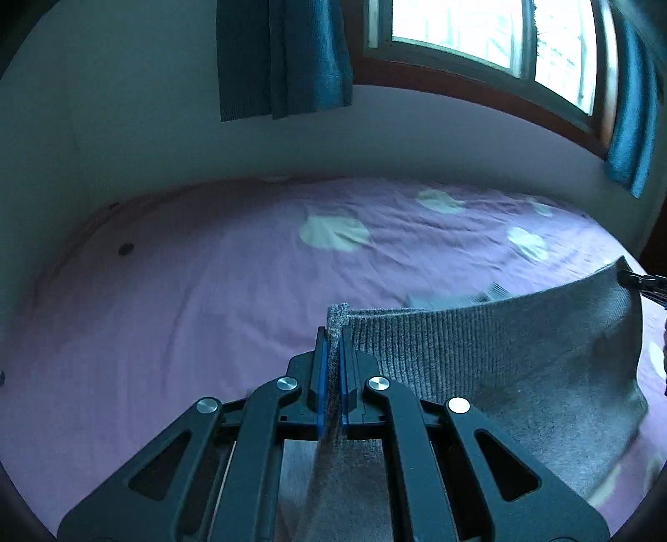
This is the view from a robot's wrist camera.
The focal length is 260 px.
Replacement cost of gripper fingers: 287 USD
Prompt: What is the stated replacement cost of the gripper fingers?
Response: 287 USD

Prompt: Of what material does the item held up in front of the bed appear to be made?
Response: It appears to be made of a ribbed, knitted fabric.

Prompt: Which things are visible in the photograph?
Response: Gripper, grey garment, bed, window, curtains

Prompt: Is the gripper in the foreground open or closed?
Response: The gripper appears to be closed, with its fingers nearly together.

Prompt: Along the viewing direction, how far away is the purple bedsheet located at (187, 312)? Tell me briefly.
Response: 274 millimeters, roughly.

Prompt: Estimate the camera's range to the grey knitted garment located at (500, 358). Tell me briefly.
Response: Approximately 134 millimeters.

